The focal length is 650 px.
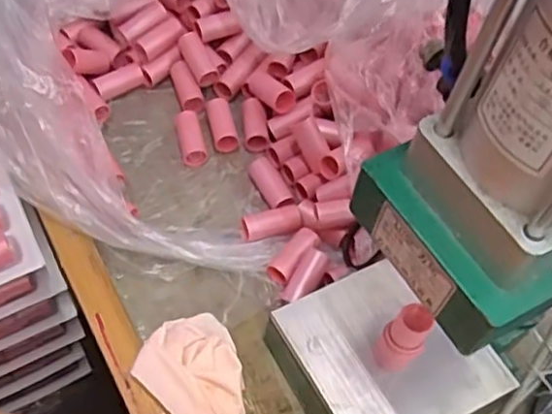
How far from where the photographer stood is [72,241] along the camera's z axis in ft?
1.609

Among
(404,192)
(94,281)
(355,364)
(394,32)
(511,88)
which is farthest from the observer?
(394,32)

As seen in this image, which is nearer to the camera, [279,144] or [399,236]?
[399,236]

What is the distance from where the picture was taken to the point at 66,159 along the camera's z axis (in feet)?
1.636

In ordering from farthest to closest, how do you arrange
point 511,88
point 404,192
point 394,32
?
point 394,32
point 404,192
point 511,88

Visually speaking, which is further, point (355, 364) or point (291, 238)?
point (291, 238)

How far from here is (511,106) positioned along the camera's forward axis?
23.7cm

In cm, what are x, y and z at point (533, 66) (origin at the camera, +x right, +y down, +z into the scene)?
(8.1, -4.4, 22.4)

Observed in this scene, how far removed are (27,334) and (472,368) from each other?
0.358 meters

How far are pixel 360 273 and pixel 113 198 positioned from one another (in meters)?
0.190

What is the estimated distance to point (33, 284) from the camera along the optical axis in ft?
1.649

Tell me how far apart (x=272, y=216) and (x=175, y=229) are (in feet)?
0.260

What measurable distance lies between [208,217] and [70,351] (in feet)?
0.670

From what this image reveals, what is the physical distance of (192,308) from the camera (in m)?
0.495

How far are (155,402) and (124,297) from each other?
0.097 meters

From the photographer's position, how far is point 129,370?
0.430 m

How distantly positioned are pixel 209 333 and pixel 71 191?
153 millimetres

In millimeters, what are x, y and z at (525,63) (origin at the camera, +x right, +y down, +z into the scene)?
(80, -45, 227)

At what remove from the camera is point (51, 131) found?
49.6 centimetres

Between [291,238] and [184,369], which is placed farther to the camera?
[291,238]

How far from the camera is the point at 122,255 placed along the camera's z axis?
19.69 inches

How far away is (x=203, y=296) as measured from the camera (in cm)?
50.0

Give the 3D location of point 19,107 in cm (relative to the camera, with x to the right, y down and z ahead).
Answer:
(-19.2, -7.4, 48.8)
